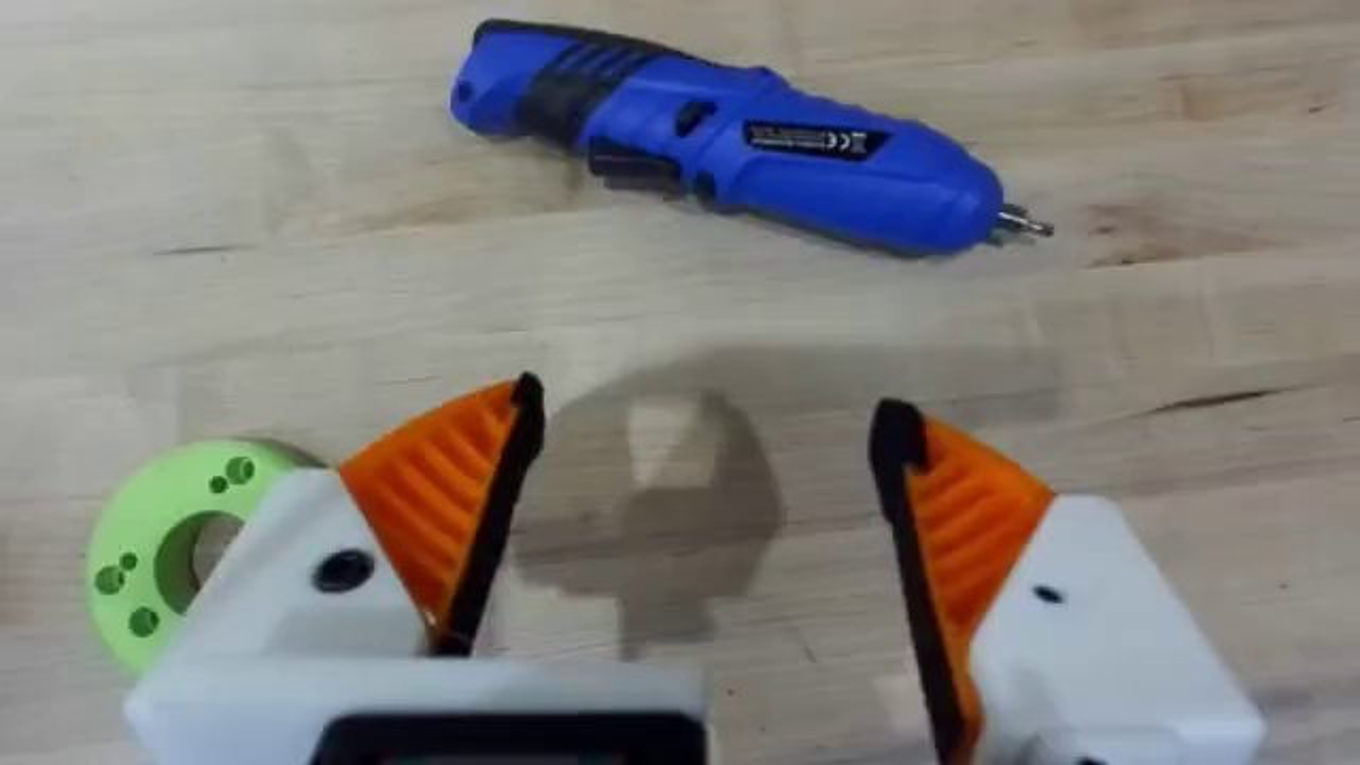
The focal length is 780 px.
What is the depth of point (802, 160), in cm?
27.3
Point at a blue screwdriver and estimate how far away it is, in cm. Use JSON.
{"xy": [732, 145], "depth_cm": 27.5}
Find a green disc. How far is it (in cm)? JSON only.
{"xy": [164, 557], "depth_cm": 27.6}
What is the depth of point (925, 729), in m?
0.292
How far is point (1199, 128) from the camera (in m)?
0.318
